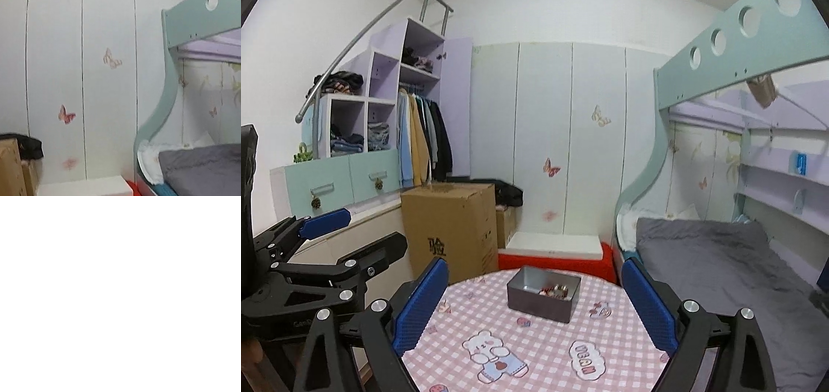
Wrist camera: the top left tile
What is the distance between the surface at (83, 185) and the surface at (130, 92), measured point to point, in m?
Looks like 0.751 m.
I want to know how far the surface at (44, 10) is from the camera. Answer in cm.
The depth is 148.2 cm.
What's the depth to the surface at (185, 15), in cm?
Depth: 138.9 cm.
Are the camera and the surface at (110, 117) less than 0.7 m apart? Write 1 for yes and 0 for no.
0
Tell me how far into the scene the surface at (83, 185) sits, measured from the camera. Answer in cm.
Depth: 147.8 cm.
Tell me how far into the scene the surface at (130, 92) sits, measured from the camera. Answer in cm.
The camera is 166.3 cm from the surface at (130, 92).
